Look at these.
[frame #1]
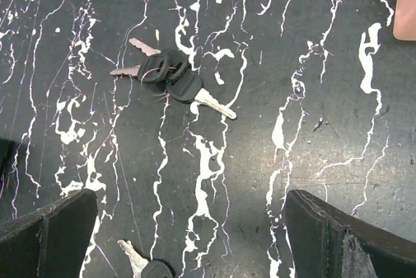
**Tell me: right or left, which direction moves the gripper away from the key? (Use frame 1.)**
right

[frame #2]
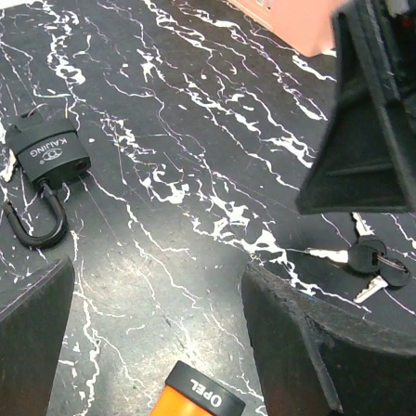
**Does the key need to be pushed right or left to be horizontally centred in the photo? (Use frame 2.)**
left

